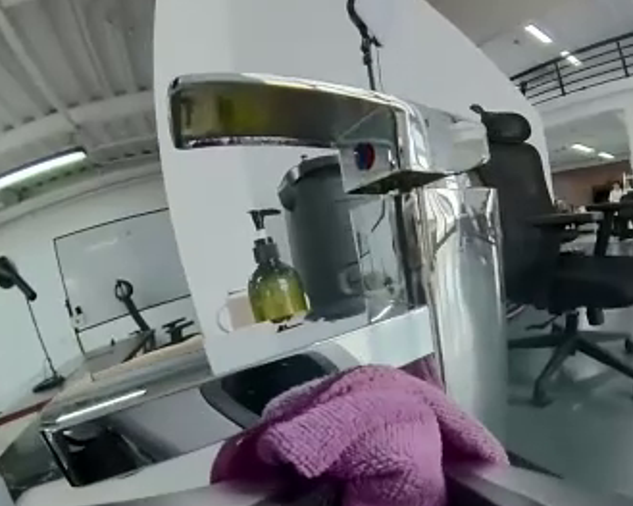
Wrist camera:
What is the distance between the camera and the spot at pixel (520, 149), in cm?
107.8
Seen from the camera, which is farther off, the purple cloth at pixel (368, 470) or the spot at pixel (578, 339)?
spot at pixel (578, 339)
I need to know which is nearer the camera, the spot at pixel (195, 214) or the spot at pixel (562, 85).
spot at pixel (195, 214)
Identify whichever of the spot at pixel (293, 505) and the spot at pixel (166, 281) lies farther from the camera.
spot at pixel (166, 281)
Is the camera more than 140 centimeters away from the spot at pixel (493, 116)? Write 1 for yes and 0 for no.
0
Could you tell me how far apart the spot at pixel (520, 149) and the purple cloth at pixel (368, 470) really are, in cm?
143.4
